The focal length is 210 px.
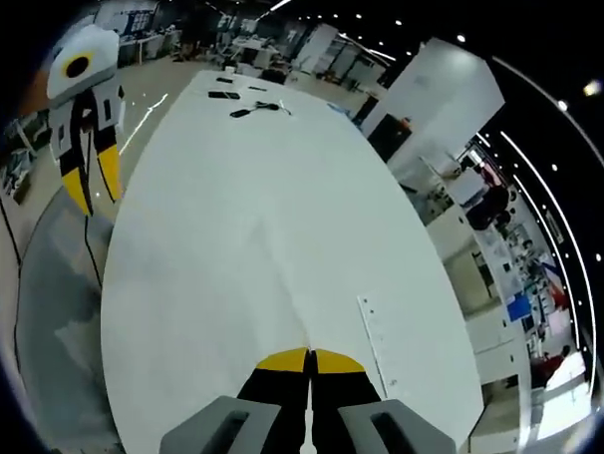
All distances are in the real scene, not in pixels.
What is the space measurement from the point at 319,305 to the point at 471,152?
6.912 m

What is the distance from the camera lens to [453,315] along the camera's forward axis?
2.139 ft

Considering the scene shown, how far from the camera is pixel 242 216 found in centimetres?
49.5

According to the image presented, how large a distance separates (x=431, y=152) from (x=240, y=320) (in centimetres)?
294.0

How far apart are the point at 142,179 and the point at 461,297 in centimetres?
353.0

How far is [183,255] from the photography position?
371 millimetres

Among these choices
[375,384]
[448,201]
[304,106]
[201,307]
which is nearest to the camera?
[201,307]

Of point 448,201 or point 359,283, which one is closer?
point 359,283

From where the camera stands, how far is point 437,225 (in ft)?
6.536

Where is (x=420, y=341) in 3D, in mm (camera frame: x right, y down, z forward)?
(358, 339, 494)

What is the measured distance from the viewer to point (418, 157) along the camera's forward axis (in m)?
2.353

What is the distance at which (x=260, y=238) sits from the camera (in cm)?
47.9

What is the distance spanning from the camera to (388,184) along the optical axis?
3.345 ft

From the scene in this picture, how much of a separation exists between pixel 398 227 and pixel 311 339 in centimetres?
60.7

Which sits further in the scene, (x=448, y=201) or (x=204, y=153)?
(x=448, y=201)

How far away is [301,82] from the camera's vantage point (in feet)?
14.658

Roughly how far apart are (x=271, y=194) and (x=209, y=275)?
0.295 m

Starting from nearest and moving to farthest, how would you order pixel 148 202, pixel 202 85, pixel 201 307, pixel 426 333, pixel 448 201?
pixel 201 307
pixel 148 202
pixel 426 333
pixel 202 85
pixel 448 201

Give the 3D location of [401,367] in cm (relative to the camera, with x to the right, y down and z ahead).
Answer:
(26.0, 36.3, 41.6)

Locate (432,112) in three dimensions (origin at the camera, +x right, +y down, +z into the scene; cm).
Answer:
(158.8, -149.0, 198.2)

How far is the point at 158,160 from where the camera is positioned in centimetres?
47.8

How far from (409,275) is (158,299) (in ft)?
2.362
